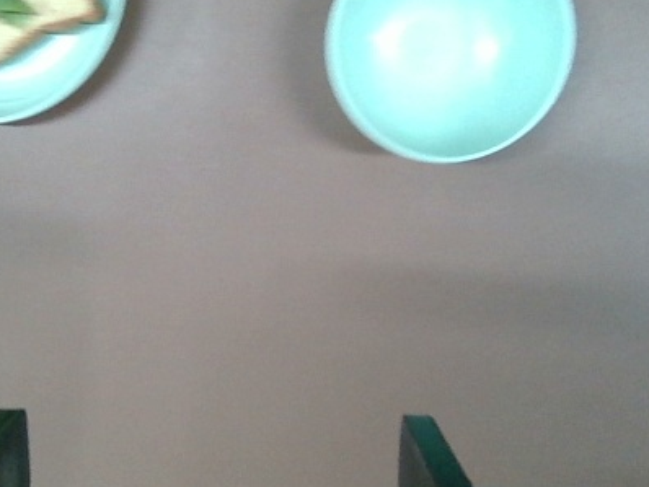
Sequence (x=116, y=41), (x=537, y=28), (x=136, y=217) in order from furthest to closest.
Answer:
(x=136, y=217) > (x=116, y=41) > (x=537, y=28)

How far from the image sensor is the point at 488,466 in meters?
0.478

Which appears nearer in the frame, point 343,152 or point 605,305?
point 343,152

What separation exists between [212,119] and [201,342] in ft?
0.523

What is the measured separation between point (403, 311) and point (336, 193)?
9.6 cm

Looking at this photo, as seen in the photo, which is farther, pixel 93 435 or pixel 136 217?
pixel 93 435

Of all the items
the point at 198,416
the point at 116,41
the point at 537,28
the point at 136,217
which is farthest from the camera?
the point at 198,416

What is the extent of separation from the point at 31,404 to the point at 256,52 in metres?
0.309

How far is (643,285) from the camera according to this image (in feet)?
1.479

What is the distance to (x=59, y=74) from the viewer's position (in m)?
0.398

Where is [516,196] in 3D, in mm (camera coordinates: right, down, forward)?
(126, -32, 435)

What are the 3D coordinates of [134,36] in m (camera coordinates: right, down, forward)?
(-0.127, -0.138, 0.404)

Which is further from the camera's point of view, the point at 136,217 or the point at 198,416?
the point at 198,416

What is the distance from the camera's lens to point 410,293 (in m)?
0.449

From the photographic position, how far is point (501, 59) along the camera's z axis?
397mm

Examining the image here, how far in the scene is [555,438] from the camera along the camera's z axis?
47.4 cm

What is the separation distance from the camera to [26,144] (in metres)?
0.418

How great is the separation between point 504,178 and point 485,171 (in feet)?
0.045

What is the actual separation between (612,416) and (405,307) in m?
0.165

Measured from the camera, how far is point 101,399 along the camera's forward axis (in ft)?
1.513

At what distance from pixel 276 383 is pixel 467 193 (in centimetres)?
18.9

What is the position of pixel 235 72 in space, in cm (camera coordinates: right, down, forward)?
(-5.9, -11.4, 41.2)

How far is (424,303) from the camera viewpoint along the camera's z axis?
17.73 inches
